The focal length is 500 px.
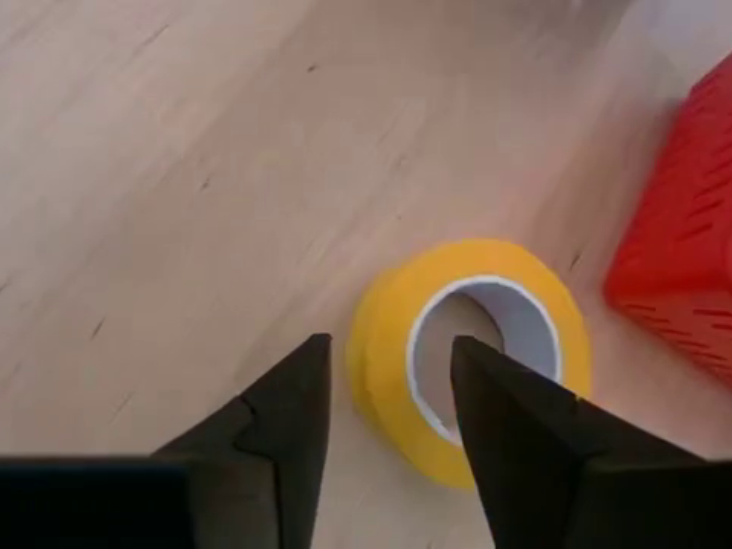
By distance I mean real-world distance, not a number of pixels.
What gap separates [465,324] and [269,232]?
0.060 meters

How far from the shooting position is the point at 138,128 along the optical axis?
126mm

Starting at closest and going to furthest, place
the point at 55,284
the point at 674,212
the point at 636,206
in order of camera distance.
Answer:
the point at 55,284 < the point at 674,212 < the point at 636,206

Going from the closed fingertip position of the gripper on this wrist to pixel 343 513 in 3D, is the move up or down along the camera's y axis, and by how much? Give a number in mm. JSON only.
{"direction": "down", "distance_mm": 44}

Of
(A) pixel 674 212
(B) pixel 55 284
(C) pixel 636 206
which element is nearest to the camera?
(B) pixel 55 284

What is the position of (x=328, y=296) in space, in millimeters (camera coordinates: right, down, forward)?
(-10, 6, 134)

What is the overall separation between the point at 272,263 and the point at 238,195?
0.020 meters

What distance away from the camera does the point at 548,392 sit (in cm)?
7.7

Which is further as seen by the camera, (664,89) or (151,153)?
(664,89)

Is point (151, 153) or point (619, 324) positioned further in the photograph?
point (619, 324)

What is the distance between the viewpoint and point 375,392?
11.8 cm

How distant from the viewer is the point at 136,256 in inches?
4.81

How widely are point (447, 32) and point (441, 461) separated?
0.126m

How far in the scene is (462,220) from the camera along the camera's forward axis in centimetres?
14.8

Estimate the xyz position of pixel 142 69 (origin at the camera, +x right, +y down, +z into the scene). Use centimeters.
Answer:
(-5.9, -5.4, 12.9)

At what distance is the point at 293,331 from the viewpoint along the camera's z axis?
5.14 inches

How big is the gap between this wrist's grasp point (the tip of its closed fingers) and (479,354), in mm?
21

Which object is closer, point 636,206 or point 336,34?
point 336,34

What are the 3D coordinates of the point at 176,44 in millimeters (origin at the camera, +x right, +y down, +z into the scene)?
(-51, -62, 132)

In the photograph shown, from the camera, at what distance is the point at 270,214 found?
0.436 ft

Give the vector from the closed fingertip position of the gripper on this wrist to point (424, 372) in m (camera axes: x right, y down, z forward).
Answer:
(0.009, 0.008, 0.026)

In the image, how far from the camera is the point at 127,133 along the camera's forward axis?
0.412ft

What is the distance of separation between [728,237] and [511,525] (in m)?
0.084

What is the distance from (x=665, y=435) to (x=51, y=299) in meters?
0.180

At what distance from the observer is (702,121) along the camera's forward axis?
0.517ft

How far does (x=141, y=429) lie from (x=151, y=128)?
0.250ft

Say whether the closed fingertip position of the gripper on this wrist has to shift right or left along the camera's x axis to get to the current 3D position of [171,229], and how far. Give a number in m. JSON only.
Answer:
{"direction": "left", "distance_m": 0.057}
